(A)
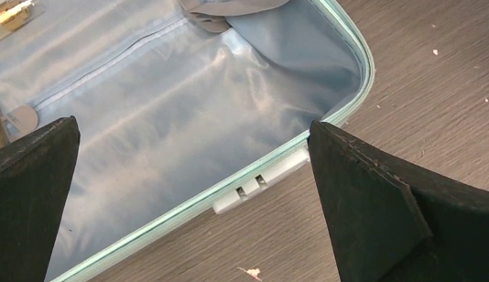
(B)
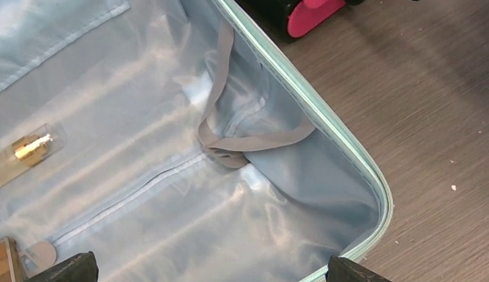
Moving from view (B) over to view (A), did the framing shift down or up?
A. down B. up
A

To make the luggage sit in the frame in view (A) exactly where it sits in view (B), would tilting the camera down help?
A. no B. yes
A

